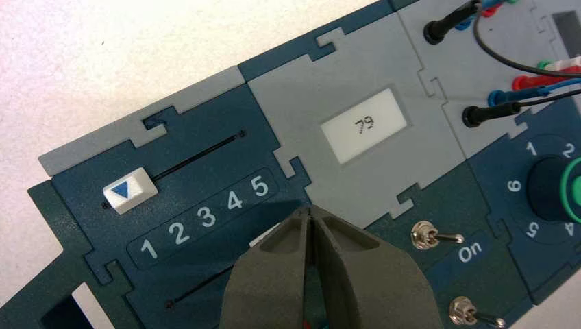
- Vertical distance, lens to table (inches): 9.4
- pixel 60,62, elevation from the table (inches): 0.0
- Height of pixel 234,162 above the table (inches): 3.4
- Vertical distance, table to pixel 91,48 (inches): 0.0
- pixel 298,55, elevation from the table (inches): 3.4
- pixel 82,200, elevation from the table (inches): 3.5
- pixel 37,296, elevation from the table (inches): 3.4
